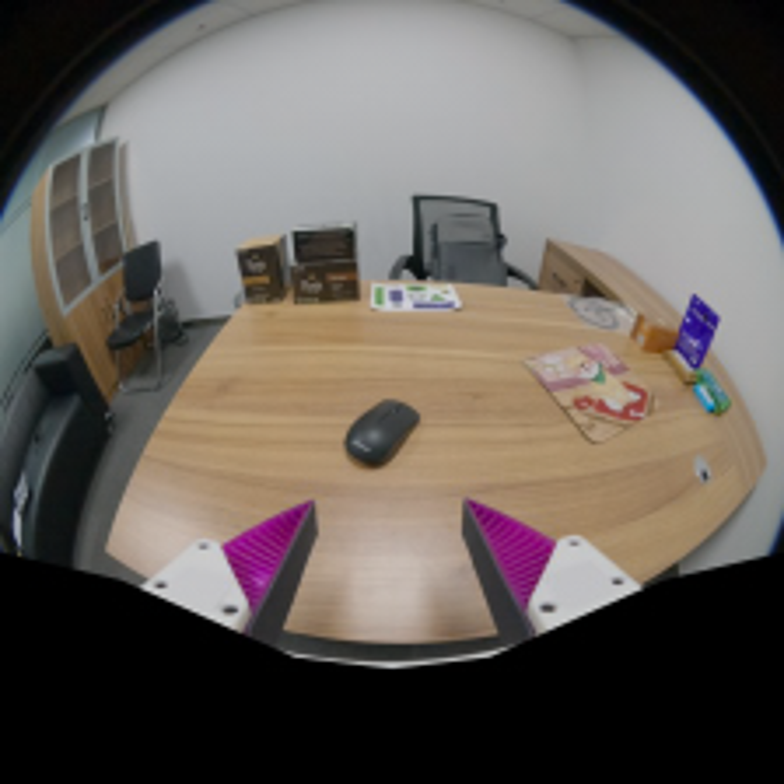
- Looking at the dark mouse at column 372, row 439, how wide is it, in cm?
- 5.5 centimetres.
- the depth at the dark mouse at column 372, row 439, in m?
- 0.346 metres.
